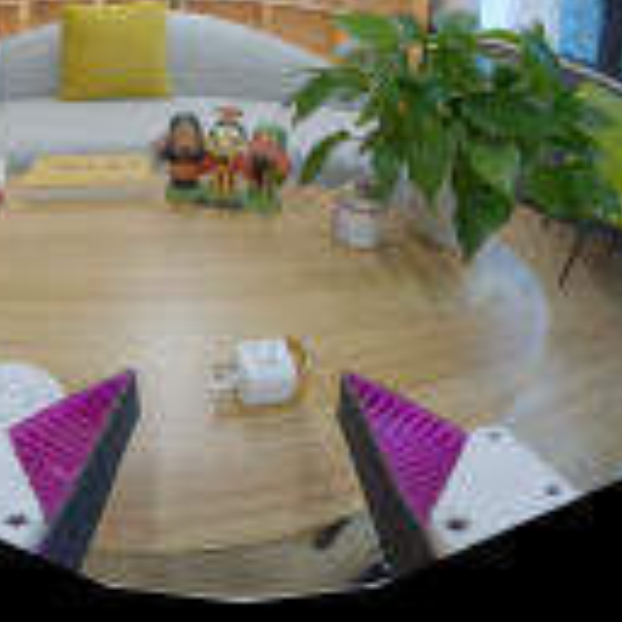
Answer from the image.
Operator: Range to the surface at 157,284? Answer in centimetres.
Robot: 43.8 centimetres
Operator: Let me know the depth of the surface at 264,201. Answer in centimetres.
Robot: 61.1 centimetres
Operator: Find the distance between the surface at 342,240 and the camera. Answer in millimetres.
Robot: 573 millimetres
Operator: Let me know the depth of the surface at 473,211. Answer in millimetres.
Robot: 411 millimetres
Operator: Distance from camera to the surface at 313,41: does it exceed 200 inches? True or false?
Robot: False
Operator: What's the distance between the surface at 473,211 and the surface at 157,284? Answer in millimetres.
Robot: 344 millimetres
